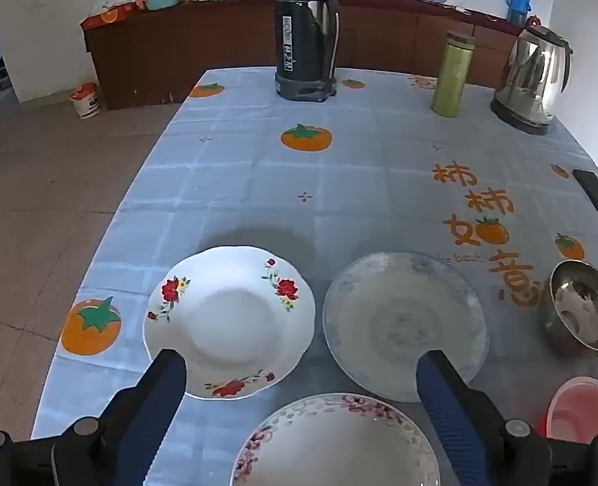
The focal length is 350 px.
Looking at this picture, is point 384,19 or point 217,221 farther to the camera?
point 384,19

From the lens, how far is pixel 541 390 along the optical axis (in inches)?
11.80

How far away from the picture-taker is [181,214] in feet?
1.58

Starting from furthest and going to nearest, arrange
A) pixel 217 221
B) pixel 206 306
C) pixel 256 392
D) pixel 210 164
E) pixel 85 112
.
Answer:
pixel 85 112, pixel 210 164, pixel 217 221, pixel 206 306, pixel 256 392

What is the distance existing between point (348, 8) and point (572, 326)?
2.27m

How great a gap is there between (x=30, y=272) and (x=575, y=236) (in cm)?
210.5

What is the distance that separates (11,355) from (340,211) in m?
1.59

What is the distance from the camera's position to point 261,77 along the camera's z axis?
31.61 inches

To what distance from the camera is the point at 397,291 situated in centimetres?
38.5

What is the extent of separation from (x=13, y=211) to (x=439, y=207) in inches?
97.27

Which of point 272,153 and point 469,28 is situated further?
point 469,28

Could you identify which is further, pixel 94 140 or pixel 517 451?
pixel 94 140

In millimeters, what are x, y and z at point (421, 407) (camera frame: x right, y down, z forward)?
(120, 159, 303)

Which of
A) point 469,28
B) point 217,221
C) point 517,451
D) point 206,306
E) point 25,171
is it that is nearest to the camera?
point 517,451

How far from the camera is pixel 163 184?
20.96 inches

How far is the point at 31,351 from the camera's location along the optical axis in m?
1.16

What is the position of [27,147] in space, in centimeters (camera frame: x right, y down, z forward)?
(-234.8, -86.0, 231.7)

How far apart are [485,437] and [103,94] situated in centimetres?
319.7

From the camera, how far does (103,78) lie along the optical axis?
2335 mm

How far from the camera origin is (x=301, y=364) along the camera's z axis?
0.34 metres

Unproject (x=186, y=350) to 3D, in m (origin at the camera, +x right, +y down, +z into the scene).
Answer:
(-0.116, 0.110, 0.340)

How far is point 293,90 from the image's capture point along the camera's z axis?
2.275 feet

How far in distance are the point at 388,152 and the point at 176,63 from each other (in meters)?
2.31
